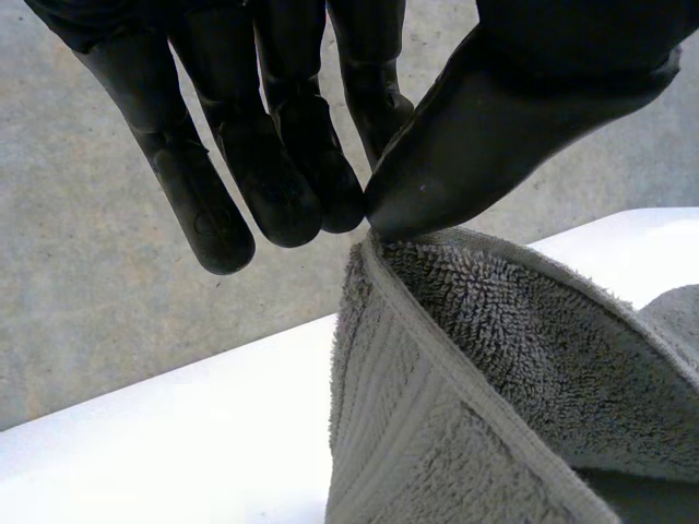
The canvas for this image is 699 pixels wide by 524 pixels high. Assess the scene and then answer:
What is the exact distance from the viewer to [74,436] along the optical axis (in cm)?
47.4

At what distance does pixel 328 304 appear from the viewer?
696 millimetres

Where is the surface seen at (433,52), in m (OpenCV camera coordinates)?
(0.139, -0.359, 0.719)

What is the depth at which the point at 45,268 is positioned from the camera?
21.62 inches

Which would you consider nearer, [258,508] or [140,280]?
[258,508]

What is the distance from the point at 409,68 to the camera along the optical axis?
2.316ft

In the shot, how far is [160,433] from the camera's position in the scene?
428mm

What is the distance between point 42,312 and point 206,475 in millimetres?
375

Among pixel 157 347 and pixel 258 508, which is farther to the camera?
pixel 157 347

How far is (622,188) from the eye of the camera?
2.997ft

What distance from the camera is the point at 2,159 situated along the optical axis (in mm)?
522

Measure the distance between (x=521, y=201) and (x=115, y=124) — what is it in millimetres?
690

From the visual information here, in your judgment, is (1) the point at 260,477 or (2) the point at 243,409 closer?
(1) the point at 260,477

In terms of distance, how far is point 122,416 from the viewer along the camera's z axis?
1.626ft

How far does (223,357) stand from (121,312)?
15.1cm

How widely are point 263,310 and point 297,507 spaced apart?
0.401m

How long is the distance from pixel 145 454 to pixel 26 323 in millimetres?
295

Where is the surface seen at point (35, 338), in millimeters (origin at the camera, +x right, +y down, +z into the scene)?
(-411, 96, 554)

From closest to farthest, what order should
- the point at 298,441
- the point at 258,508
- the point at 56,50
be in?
the point at 258,508 → the point at 298,441 → the point at 56,50

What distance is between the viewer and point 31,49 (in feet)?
1.707

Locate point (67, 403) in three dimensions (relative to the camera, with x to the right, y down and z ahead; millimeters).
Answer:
(-383, 186, 574)

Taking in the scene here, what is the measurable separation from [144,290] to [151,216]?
104mm

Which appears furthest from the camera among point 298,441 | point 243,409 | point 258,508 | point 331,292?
point 331,292
